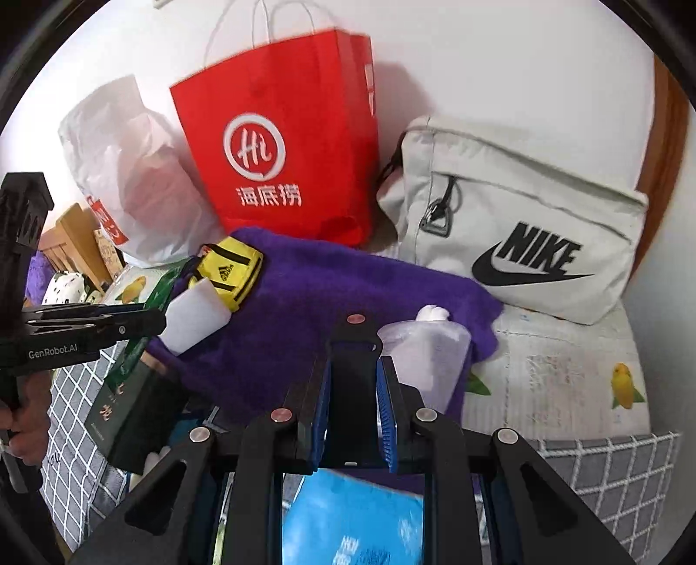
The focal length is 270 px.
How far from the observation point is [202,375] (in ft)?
0.755

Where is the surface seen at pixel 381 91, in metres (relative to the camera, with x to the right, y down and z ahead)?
(0.038, -0.276, 0.283)

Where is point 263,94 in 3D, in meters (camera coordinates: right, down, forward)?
(-0.090, -0.203, 0.202)

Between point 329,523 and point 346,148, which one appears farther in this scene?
point 346,148

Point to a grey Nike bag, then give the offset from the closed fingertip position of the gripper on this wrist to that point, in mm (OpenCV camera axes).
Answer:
(522, 244), offset (164, -87, 92)

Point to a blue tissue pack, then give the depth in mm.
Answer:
(352, 521), 114 mm

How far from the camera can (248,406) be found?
0.215 metres

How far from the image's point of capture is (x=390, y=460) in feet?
0.233

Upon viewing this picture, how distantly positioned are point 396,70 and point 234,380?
16.43 inches

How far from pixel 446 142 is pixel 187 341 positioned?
13.02 inches

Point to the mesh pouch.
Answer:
(426, 360)

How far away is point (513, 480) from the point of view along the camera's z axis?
0.155 feet

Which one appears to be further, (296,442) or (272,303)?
(272,303)

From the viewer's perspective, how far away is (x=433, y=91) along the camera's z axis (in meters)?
0.267

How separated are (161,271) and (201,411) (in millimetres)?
289

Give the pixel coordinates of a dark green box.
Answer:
[134,417]

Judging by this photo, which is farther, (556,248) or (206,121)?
(206,121)

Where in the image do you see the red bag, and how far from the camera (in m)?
(283, 143), 0.243 m

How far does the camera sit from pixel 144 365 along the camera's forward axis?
18.8 cm

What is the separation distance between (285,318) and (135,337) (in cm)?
16.6

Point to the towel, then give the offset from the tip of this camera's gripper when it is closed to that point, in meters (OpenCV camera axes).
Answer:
(330,295), offset (-0.027, -0.037, 0.172)

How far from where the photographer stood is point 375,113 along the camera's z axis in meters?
0.280

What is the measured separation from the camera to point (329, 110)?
208mm
